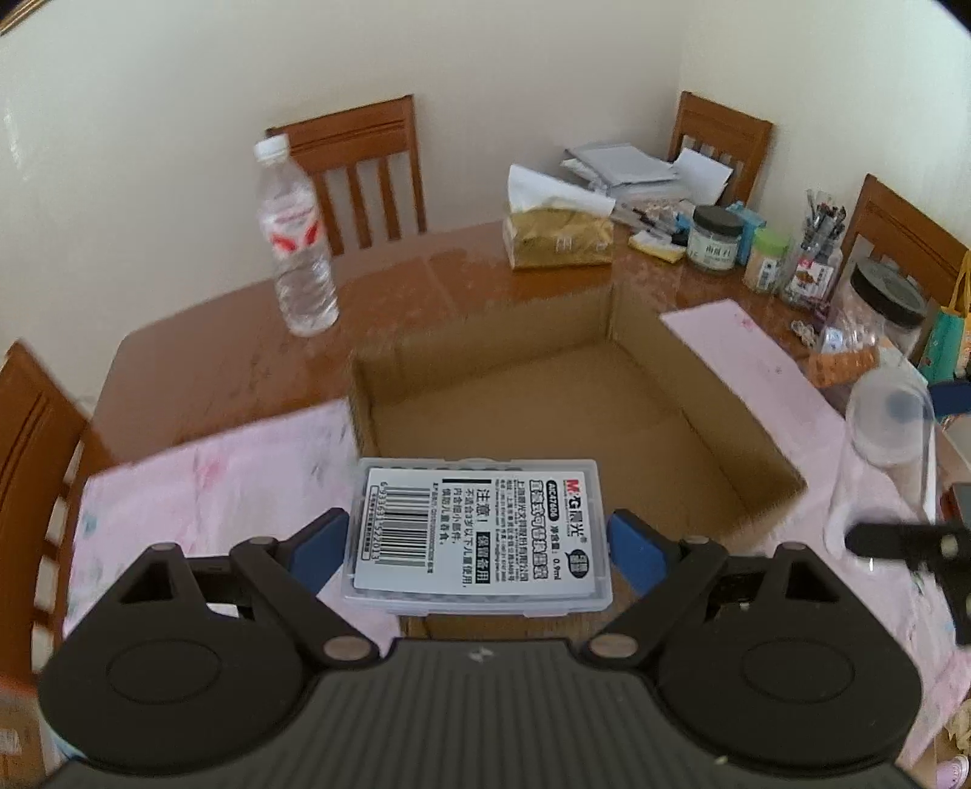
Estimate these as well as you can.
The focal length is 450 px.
**longest dimension the flat plastic case**
8.2 cm

**Depth-wise, which is further back, the flat plastic case or the cardboard box?**
the cardboard box

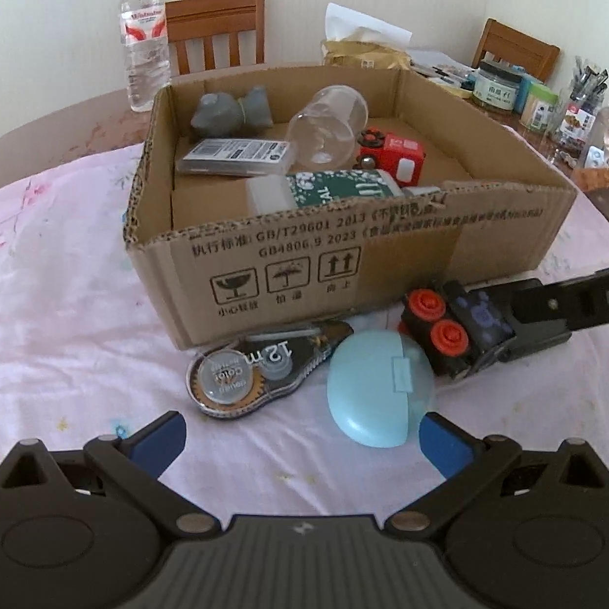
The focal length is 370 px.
**Depth-wise, which is further back, the pink floral cloth or the black cube toy?**
the pink floral cloth

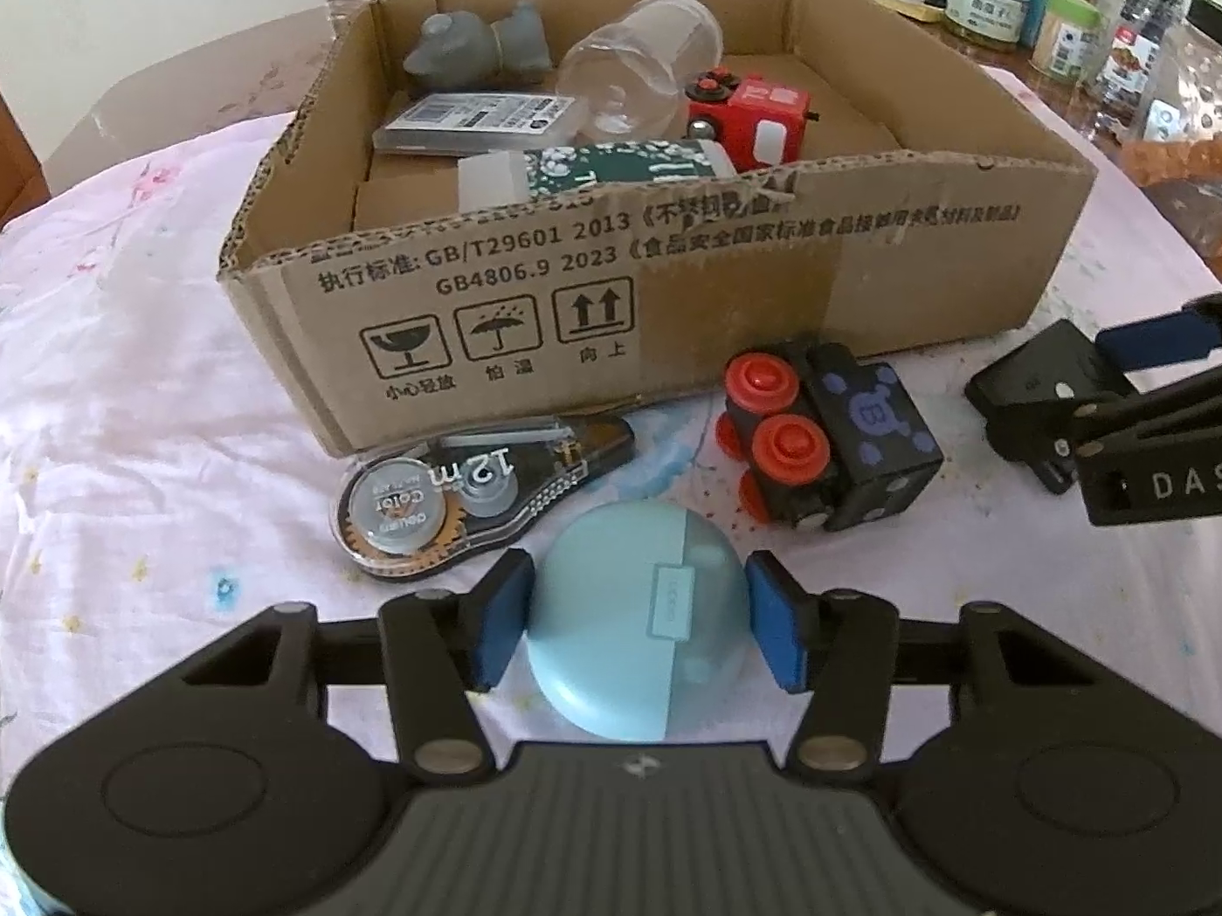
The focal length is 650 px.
**Depth-wise, which is further back, the cardboard box or the light blue round case?**
the cardboard box

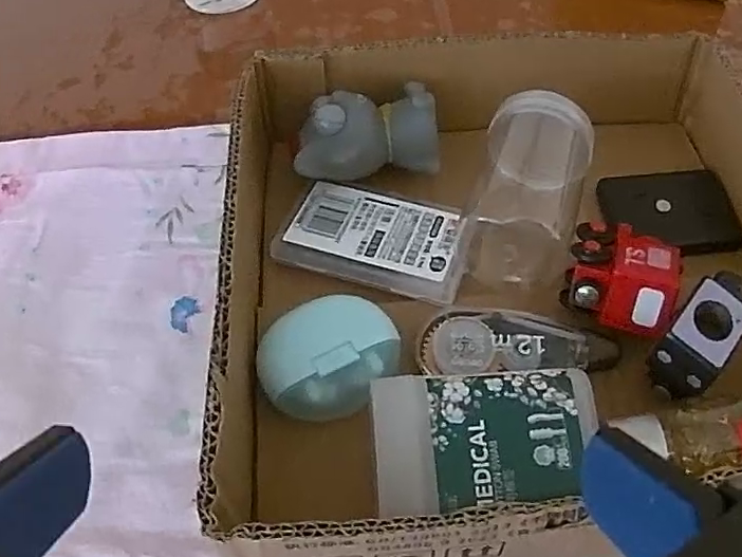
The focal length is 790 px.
**Depth-wise, which is further back, the grey toy or the red toy train?**
the grey toy

